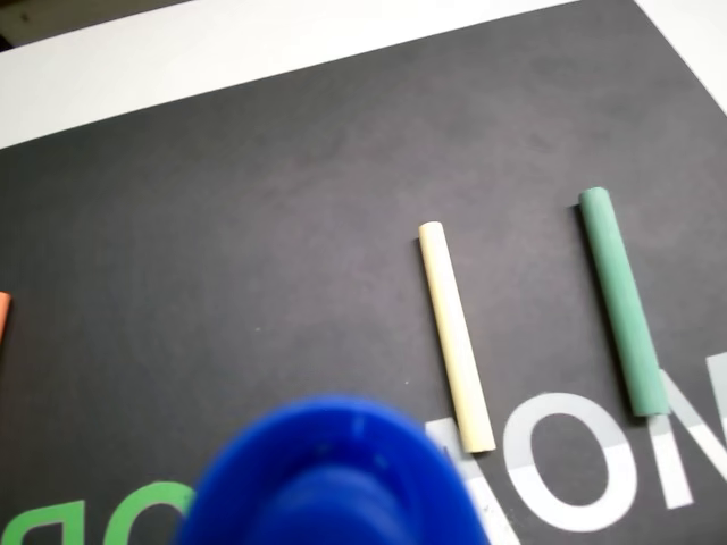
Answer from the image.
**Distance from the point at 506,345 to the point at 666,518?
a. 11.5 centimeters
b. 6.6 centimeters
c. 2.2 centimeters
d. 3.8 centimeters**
b

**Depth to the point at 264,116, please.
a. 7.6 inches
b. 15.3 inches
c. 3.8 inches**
a

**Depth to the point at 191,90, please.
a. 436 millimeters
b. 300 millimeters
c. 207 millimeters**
c

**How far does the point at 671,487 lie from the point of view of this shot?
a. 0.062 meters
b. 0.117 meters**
b

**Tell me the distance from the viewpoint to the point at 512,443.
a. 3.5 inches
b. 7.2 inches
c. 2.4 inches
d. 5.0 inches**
d

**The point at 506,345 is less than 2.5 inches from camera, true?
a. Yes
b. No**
b

